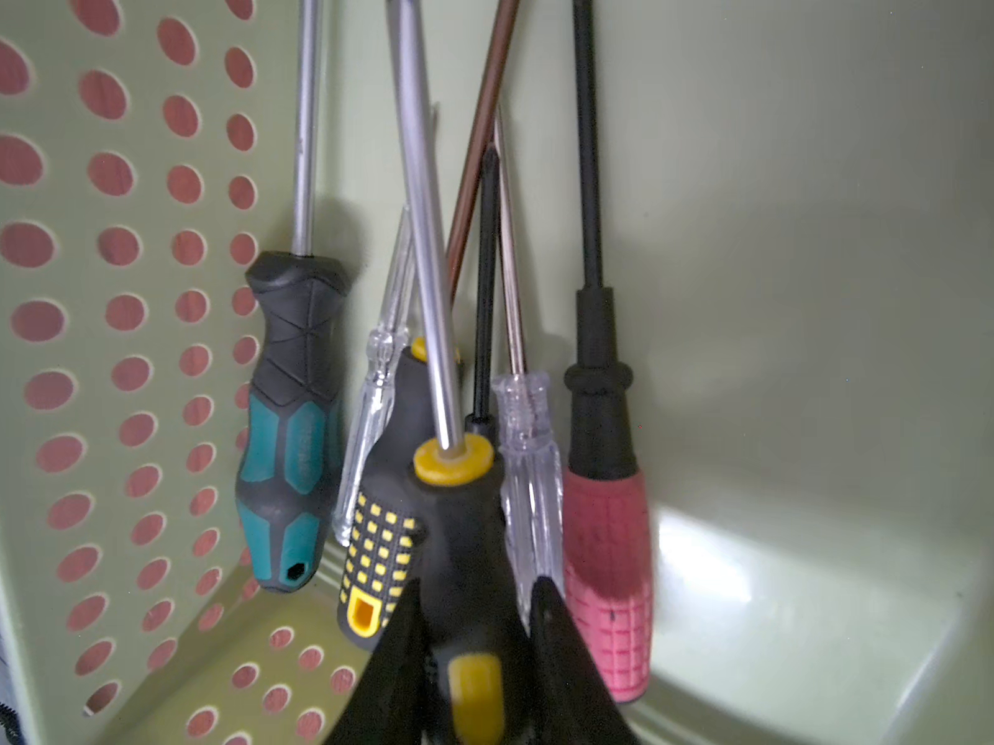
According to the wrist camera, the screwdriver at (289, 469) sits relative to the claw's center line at 0.005 m up.
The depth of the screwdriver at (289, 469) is 0.127 m.
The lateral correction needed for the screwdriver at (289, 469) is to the left.
